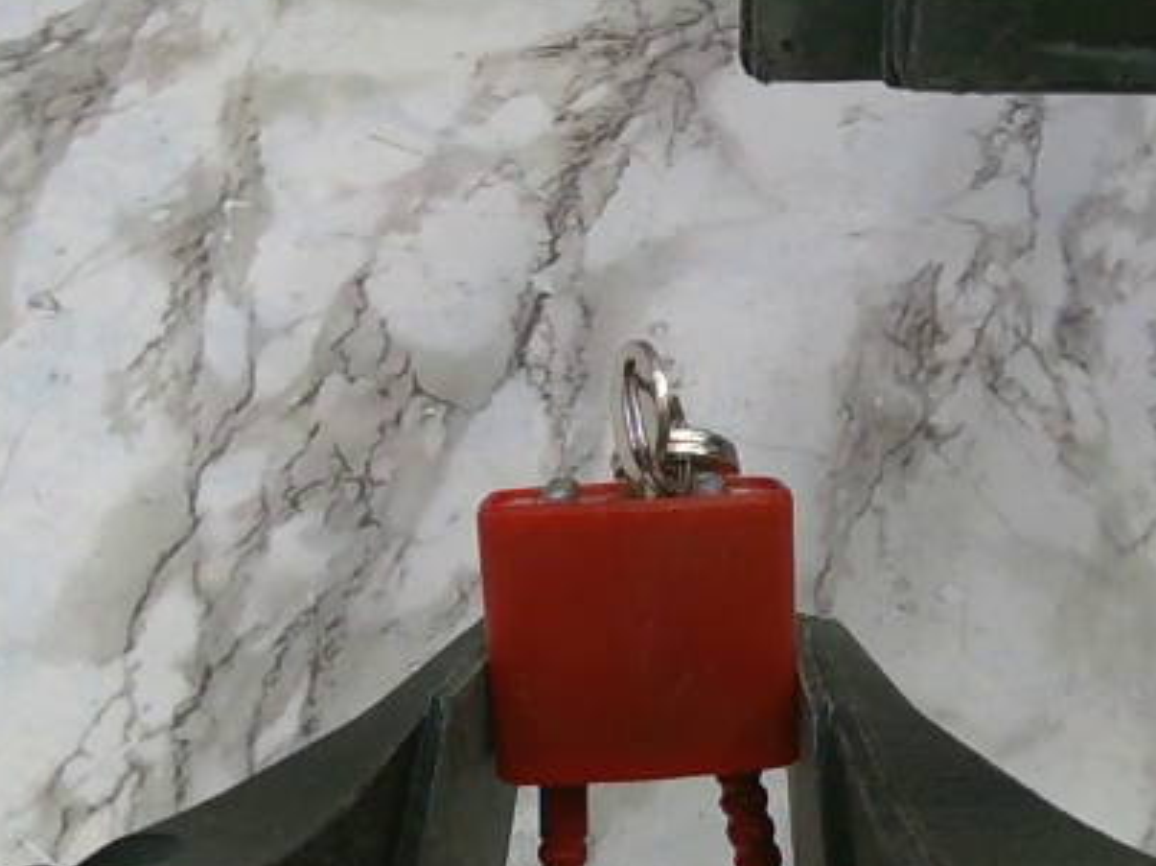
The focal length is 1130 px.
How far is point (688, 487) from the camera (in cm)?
12.2
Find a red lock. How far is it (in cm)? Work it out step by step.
Location: (636, 611)
Edge pixels: (489, 641), (796, 620)
Size in the image = √((796 - 489)² + (641 - 620)²) = 308 px
True size ≈ 3.2 cm
Depth = focal length · true size / size in the image = 1130 · 3.2 / 308 = 11.7 cm
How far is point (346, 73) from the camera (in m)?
0.355
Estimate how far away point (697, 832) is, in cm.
27.0
